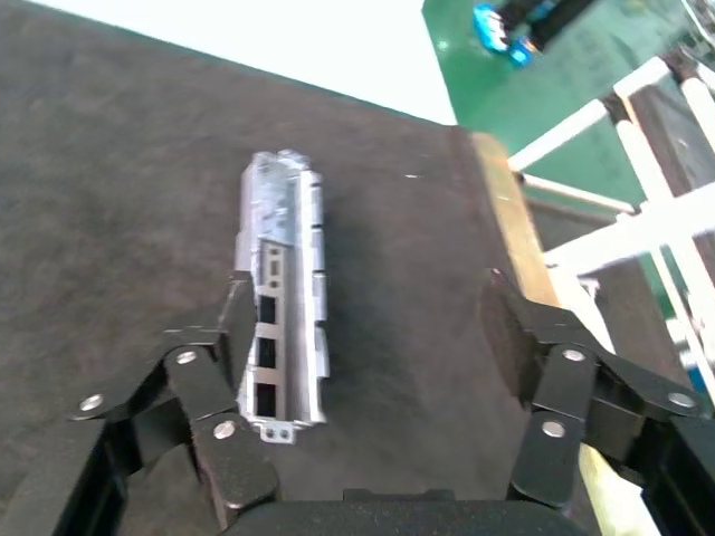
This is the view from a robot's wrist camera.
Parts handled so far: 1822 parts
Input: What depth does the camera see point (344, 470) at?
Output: Point (344, 470) has a depth from the camera of 0.224 m.
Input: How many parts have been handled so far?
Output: A total of 1822 parts have been handled so far.
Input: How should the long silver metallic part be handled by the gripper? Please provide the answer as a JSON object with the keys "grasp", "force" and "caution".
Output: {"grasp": "Close the jaws across its narrow width, near the middle of its length", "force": "Firm but moderate", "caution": "Avoid bending or scratching the thin edges"}
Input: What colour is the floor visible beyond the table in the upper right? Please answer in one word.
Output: Green
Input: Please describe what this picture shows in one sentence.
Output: A black two-fingered gripper is positioned above a dark work surface on which a long silver metallic part lies, with a white frame structure and a person's feet visible in the background to the right.
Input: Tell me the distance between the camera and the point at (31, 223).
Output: The depth of the point at (31, 223) is 0.183 m.
